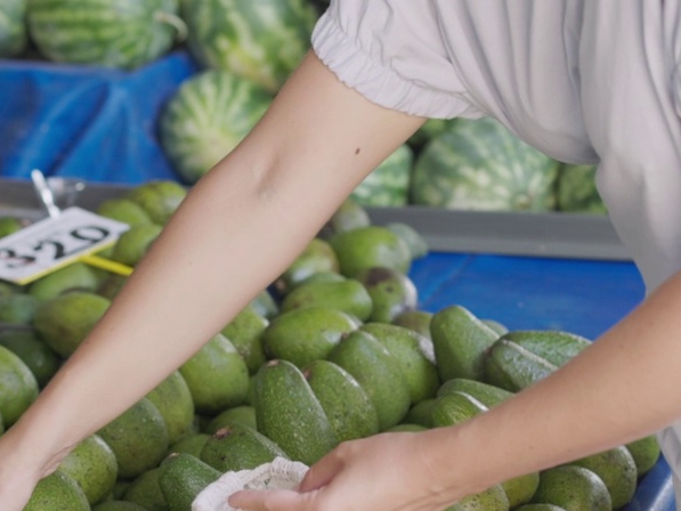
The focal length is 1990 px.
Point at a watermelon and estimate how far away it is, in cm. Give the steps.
Location: (483, 170)
Endpoints: (413, 167), (556, 175)
Apparent span = sqrt((556 - 413)^2 + (175 - 167)^2) = 143 px
Real span ≈ 21.0 cm
Distance from the camera = focal length * real span / apparent span = 1990 * 21.0 / 143 = 292.2 cm
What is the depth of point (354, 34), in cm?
160.4
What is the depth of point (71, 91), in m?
2.964
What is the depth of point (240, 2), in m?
3.047
